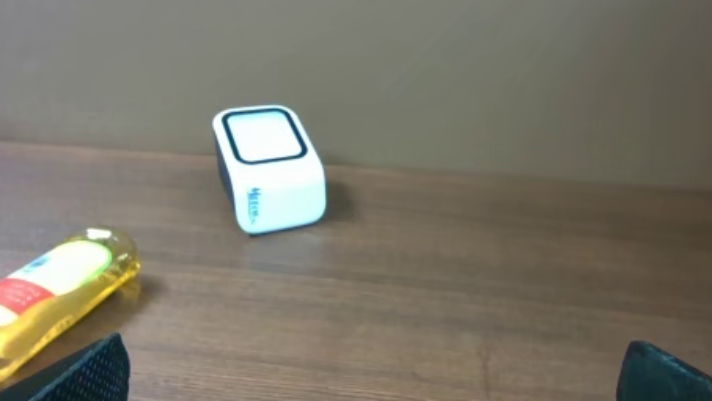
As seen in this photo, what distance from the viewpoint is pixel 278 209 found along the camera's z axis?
483mm

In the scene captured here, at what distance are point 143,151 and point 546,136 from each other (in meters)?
0.494

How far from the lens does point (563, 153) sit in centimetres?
59.5

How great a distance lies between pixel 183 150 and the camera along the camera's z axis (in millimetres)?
654

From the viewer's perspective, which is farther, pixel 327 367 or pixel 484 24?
pixel 484 24

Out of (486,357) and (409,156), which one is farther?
(409,156)

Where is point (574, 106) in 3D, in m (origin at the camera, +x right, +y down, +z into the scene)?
(0.249, -0.107, 0.566)

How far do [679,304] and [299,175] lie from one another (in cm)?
34.4

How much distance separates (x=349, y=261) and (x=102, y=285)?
0.193 metres

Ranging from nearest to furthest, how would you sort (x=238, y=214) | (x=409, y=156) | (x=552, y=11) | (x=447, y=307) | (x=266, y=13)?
(x=447, y=307), (x=238, y=214), (x=552, y=11), (x=266, y=13), (x=409, y=156)

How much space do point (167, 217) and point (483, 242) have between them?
30.8 centimetres

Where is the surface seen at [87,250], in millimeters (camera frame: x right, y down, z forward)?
(-195, 36, 379)

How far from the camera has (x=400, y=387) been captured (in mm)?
330

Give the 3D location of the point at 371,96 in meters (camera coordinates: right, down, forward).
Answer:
(0.019, -0.121, 0.590)

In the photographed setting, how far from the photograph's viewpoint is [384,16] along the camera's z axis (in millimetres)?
543

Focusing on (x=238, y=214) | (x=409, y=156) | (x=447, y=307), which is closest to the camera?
(x=447, y=307)

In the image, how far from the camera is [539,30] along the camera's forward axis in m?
0.531

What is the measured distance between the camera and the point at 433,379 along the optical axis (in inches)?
13.21

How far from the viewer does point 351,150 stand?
0.627m

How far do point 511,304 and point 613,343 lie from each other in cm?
7.7

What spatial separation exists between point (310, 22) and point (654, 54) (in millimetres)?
374

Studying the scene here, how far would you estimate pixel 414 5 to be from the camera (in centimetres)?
53.4
